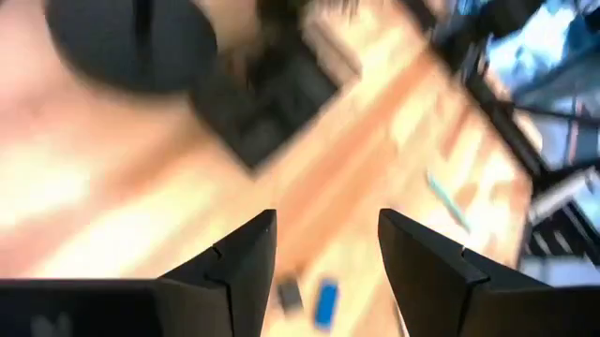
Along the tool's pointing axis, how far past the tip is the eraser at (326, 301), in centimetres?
Something like 17.0 centimetres.
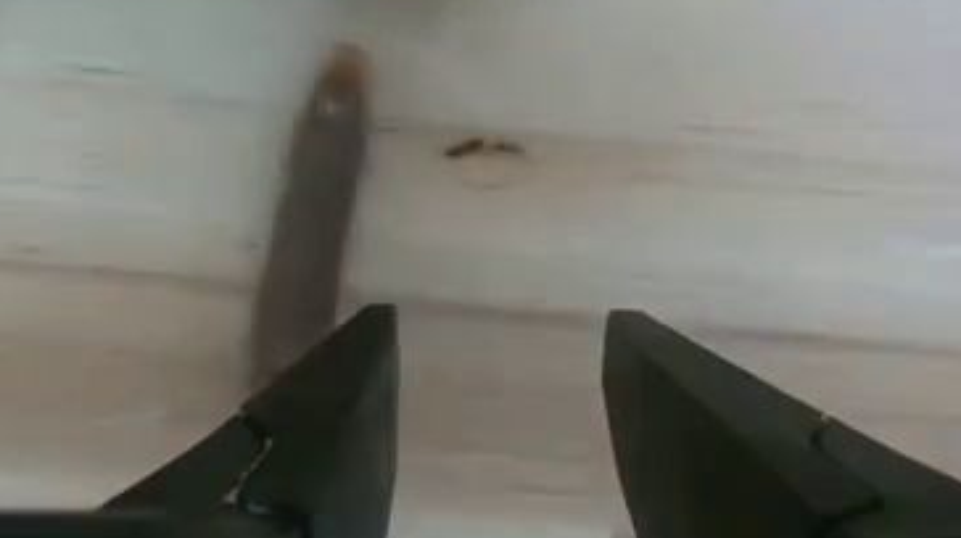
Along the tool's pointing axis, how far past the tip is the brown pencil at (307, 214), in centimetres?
Something like 2.0 centimetres.
